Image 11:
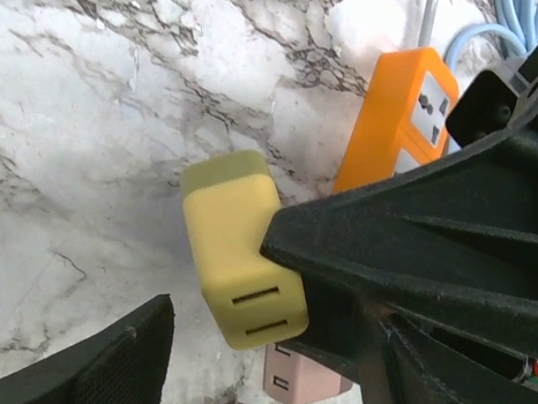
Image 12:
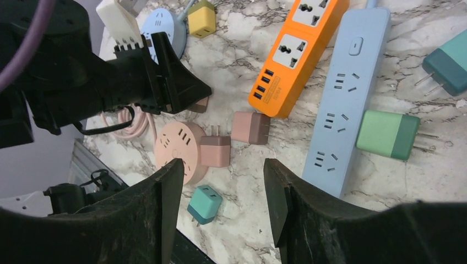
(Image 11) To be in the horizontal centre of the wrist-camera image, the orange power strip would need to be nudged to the left.
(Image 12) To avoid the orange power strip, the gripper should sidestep left.
